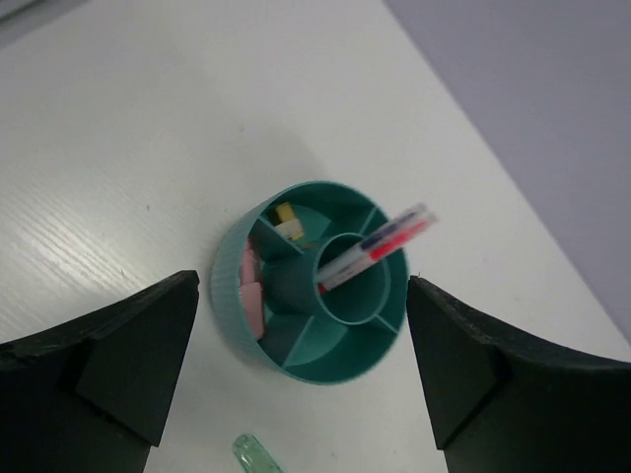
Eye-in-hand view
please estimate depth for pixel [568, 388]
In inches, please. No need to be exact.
Approximately 2 inches.
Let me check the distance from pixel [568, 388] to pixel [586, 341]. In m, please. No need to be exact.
Roughly 0.71 metres in a straight line.
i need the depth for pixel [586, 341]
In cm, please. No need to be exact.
About 62 centimetres.
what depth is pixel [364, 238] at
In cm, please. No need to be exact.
Estimated at 27 centimetres.
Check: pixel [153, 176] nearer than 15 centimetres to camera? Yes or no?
No
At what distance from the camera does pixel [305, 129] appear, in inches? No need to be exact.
About 16 inches.
